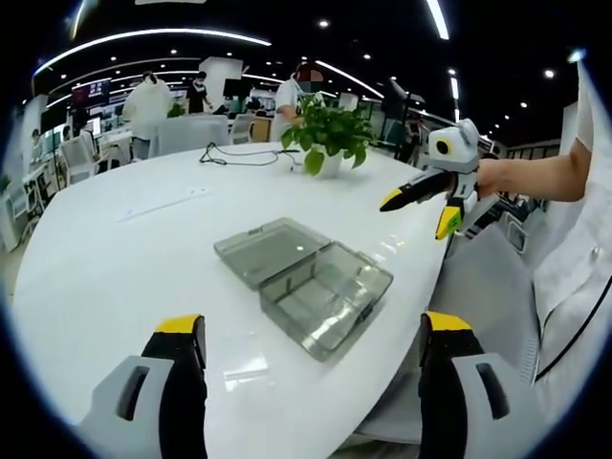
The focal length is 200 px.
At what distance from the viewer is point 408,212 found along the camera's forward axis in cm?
61.8

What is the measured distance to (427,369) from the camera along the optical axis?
0.197ft

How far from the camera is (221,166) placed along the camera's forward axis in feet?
2.27

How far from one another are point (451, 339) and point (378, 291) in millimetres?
229

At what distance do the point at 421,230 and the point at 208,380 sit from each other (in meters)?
0.59

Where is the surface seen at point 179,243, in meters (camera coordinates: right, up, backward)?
(-0.241, -0.027, -0.313)

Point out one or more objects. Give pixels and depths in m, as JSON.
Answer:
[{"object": "box", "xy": [307, 278], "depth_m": 0.301}]

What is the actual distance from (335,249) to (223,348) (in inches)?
8.80

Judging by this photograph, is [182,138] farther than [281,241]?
Yes

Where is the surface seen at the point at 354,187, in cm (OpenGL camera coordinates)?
(16.0, 14.8, -71.5)

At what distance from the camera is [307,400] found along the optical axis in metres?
0.15

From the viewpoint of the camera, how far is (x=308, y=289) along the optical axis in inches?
11.32

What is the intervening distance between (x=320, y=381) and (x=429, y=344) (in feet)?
0.52

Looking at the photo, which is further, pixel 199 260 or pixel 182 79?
pixel 182 79

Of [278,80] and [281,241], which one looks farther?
[278,80]

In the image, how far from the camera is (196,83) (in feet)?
8.90

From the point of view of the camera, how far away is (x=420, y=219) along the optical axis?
0.59 m

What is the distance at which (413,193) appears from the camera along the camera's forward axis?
0.29 meters
